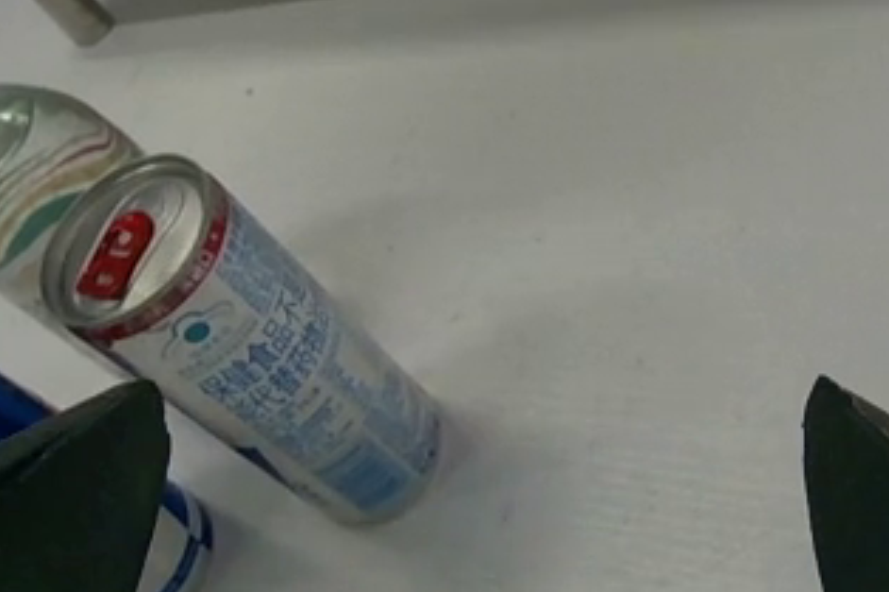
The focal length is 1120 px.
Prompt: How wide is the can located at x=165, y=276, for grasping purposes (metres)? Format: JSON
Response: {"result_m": 0.049}

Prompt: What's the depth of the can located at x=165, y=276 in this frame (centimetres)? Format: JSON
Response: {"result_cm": 26.5}

